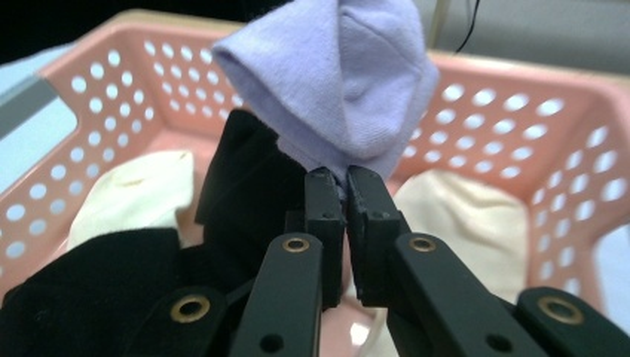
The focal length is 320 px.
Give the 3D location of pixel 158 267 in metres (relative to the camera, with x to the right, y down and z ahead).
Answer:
(-0.076, 0.043, 0.156)

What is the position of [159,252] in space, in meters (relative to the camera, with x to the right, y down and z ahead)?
(-0.077, 0.036, 0.161)

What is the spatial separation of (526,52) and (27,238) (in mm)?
1829

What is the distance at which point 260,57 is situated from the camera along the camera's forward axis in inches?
3.86

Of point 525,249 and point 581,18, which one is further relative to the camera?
point 581,18

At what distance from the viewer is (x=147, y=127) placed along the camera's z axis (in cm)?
24.5

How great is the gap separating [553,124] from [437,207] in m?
0.07

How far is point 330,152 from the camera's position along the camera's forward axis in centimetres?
11.4

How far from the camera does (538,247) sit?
164mm

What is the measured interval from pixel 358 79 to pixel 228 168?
10.2 cm

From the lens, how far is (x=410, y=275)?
0.06 metres

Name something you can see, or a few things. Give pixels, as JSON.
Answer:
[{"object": "lilac sock", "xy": [345, 82]}]

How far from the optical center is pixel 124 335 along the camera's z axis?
0.14 meters

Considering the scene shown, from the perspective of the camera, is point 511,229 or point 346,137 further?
point 511,229

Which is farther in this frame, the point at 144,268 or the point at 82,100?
the point at 82,100

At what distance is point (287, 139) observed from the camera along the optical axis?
4.52 inches

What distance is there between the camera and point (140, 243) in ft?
0.53
